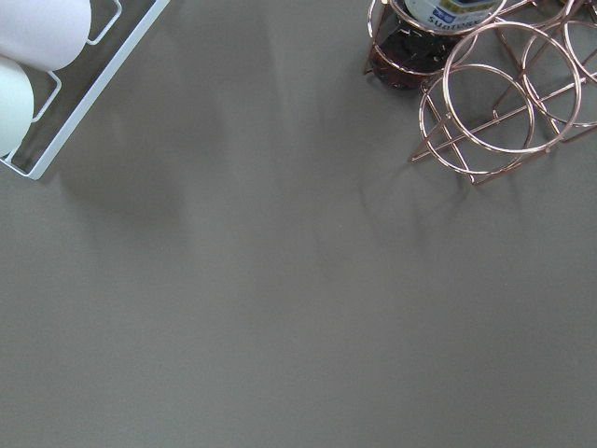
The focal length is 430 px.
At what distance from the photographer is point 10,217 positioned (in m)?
0.382

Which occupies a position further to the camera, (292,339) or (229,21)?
(229,21)

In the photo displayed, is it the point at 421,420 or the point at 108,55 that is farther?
the point at 108,55

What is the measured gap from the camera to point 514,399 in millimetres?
363

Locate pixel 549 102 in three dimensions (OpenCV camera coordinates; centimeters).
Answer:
(22.8, -11.3, 39.3)

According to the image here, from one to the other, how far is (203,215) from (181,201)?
24 mm

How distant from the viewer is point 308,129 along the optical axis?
38.9 centimetres

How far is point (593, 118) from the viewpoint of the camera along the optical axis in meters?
0.391

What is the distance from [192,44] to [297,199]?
6.83 inches

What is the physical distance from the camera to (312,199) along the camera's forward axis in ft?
1.255

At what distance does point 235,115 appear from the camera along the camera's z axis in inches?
15.40

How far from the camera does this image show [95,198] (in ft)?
1.259

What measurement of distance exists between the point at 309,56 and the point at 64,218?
10.33 inches

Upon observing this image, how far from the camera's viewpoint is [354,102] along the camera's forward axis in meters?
0.392

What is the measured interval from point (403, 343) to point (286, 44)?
0.286m

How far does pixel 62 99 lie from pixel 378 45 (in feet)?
0.922

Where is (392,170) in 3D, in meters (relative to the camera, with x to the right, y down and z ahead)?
(0.083, -0.050, 0.385)

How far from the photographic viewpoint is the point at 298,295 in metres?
0.373

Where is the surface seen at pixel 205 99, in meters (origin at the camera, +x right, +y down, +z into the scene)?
(-0.084, -0.115, 0.393)

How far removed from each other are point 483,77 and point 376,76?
0.099m

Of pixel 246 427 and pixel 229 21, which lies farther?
pixel 229 21
